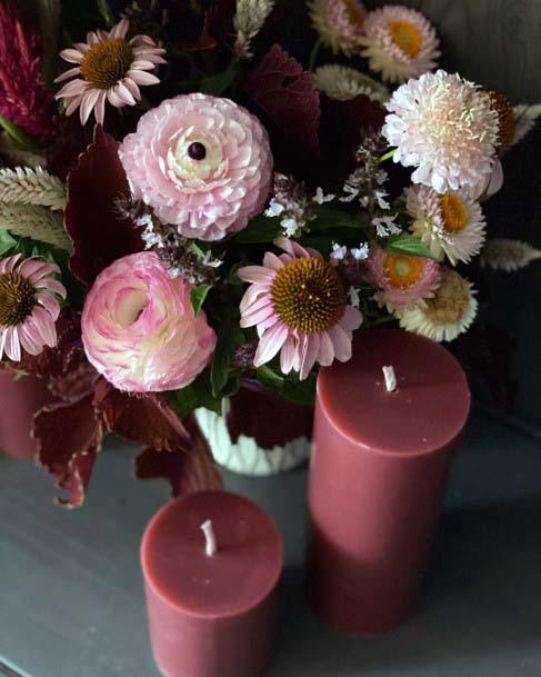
Quick check: the pink ranunculus bud near (x=200, y=165) wider than 20 cm?
(A) Yes
(B) No
(B) No
What's the minimum gripper opening that fits around the burgundy pillar candle near (x=380, y=476)?
(A) 3.4 cm
(B) 15.2 cm
(C) 7.2 cm
(C) 7.2 cm
Please estimate the real-world length of the burgundy pillar candle near (x=380, y=476), taking its longest visible dimension.
(A) 3.4 cm
(B) 16.2 cm
(C) 7.5 cm
(B) 16.2 cm
